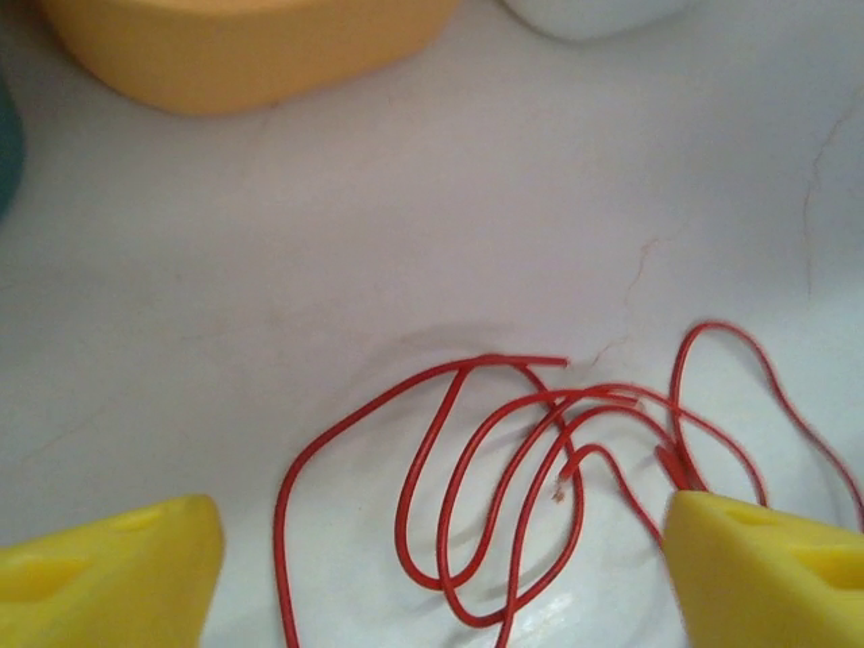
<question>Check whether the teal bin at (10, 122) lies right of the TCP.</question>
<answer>no</answer>
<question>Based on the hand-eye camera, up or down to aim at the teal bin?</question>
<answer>up</answer>
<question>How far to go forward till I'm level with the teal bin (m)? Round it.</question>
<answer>around 0.07 m</answer>
